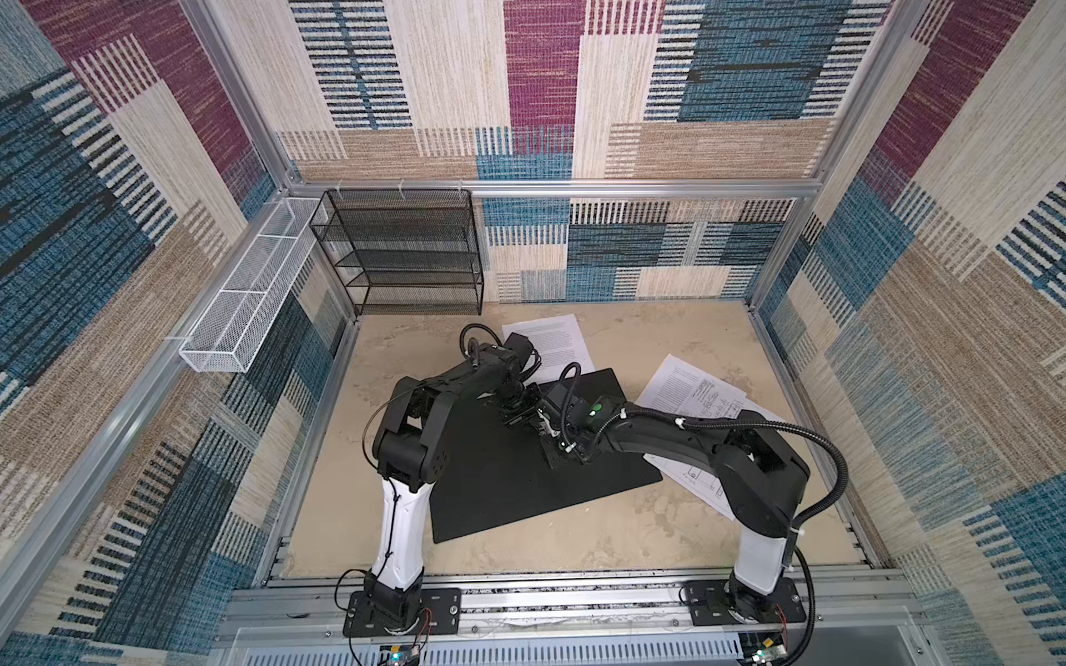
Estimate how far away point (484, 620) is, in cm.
74.2
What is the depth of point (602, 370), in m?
1.083
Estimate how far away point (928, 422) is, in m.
0.718
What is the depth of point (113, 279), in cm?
56.7
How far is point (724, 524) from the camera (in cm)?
84.5
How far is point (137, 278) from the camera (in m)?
0.602
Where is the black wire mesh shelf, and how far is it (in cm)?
(395, 252), 112.6 cm
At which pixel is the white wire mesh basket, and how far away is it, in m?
(232, 333), 0.720 m
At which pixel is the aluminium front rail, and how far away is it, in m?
(844, 607), 0.752 m
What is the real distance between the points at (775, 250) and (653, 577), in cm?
85.9
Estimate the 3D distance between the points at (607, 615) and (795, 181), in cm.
100.4
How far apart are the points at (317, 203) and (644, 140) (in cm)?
71.7
